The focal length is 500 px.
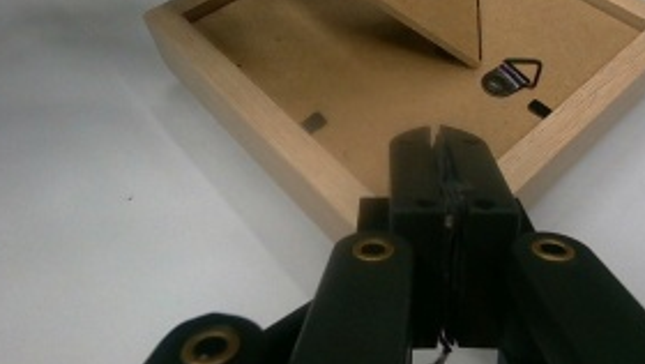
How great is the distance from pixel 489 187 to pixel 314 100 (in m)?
0.071

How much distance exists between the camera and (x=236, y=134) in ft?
0.500

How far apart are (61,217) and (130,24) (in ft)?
0.286

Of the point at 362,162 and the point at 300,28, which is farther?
the point at 300,28

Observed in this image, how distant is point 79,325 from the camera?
138 millimetres

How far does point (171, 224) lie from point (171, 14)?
0.209ft

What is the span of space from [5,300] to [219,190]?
0.061 meters

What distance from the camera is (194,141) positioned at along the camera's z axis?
0.168 metres

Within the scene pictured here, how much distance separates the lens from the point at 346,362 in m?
0.053

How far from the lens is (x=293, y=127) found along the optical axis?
0.128m

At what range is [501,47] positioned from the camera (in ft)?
0.463

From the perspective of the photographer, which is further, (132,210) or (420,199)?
(132,210)

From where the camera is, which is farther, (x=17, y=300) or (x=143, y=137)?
(x=143, y=137)

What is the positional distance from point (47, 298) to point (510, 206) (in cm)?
12.6

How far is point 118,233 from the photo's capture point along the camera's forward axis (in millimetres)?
152

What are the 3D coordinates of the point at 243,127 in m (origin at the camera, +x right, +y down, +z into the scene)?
(-0.021, -0.015, 0.139)

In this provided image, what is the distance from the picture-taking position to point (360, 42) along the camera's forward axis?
14.7 centimetres

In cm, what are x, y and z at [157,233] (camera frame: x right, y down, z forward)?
(-4.6, 1.4, 15.0)

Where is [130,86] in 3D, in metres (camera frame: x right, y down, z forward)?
(-0.068, -0.034, 0.185)

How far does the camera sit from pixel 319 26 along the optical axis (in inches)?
6.02

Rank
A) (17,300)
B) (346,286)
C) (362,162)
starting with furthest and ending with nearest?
(17,300), (362,162), (346,286)

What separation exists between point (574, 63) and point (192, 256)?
12.1cm

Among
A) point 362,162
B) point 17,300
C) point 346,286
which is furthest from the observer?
point 17,300
